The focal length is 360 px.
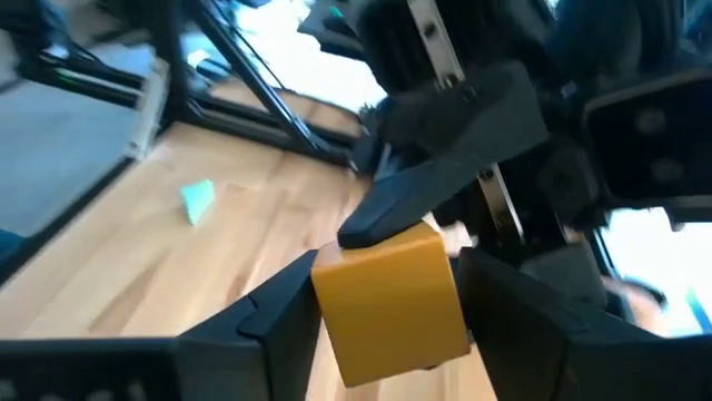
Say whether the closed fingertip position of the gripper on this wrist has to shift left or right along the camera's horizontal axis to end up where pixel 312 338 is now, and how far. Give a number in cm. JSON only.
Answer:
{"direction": "left", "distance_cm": 2.3}

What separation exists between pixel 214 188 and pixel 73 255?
180 millimetres

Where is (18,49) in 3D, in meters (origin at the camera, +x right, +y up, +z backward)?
(-0.547, 0.243, -0.569)

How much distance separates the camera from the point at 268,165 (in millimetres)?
576

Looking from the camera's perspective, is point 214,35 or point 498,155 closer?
point 498,155

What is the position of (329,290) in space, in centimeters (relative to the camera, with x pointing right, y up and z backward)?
(-0.8, -2.0, -8.4)

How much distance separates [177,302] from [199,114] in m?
0.336

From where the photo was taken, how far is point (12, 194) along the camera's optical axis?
1348 millimetres

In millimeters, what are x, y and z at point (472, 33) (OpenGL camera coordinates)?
(44, 68, -145)

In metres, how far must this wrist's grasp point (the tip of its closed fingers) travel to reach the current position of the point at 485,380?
0.369

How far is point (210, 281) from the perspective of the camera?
1.373ft

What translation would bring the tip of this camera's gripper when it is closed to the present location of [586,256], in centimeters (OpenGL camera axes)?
(7.6, -0.2, -2.9)

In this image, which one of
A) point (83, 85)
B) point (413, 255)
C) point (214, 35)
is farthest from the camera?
point (83, 85)

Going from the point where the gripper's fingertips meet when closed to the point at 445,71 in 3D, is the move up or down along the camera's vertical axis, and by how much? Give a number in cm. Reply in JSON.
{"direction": "up", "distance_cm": 7.2}

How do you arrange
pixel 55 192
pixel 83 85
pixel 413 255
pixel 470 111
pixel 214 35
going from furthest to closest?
1. pixel 55 192
2. pixel 83 85
3. pixel 214 35
4. pixel 470 111
5. pixel 413 255

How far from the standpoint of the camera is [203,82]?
2.100 ft

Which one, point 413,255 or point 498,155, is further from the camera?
point 498,155

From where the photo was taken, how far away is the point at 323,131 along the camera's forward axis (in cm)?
64.6

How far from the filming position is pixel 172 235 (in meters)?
0.451

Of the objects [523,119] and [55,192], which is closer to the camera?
[523,119]

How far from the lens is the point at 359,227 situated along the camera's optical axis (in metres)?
0.094

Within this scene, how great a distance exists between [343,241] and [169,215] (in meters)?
0.450

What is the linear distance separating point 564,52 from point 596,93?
0.069 feet

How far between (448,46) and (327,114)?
58.4cm

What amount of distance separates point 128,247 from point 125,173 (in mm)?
135

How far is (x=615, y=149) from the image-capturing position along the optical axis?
0.437 ft

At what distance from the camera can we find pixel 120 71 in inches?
25.02
